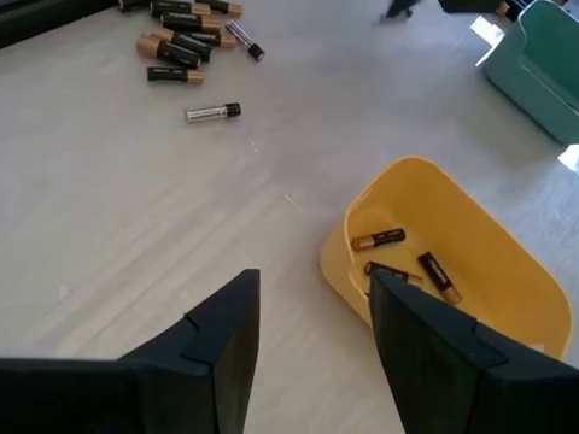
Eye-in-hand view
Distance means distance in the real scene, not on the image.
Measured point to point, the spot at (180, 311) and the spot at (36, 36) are 23.1 cm apart.
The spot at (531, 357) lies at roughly 6.4 cm from the camera.
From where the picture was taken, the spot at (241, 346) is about 7.9 cm away.
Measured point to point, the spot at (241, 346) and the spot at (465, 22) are 53.7 cm apart.
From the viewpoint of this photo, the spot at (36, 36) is 27.7 cm away.
